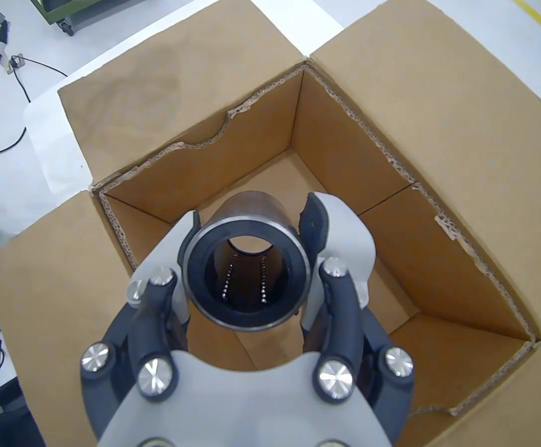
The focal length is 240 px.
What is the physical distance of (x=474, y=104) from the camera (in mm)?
194

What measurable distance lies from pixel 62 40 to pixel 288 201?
1787mm

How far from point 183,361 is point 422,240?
0.231 m

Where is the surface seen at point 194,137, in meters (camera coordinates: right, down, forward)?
(-0.074, -0.082, 0.221)

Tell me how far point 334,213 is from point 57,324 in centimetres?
22.3

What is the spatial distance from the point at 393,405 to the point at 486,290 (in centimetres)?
18.6

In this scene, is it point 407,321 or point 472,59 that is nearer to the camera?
point 472,59

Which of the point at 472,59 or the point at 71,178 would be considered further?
the point at 71,178

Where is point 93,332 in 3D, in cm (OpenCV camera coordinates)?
(-13.6, 8.4, 16.9)

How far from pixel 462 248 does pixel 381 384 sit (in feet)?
0.557

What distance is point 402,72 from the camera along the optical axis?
205 mm

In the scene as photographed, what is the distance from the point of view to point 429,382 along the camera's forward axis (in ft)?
0.669

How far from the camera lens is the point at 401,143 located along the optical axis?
197mm

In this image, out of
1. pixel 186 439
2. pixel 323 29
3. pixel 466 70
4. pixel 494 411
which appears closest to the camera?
pixel 186 439

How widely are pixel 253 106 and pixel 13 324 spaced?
0.928ft

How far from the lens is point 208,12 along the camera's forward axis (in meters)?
0.232

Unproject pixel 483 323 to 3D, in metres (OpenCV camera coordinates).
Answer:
(0.191, 0.090, 0.211)

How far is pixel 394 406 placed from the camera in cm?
6.5

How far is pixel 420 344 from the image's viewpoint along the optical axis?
25.6 centimetres

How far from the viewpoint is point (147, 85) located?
0.215 meters

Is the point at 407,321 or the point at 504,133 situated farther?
the point at 407,321

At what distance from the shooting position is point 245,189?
1.166 ft

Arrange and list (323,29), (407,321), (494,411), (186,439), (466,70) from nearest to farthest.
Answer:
(186,439) < (494,411) < (466,70) < (407,321) < (323,29)
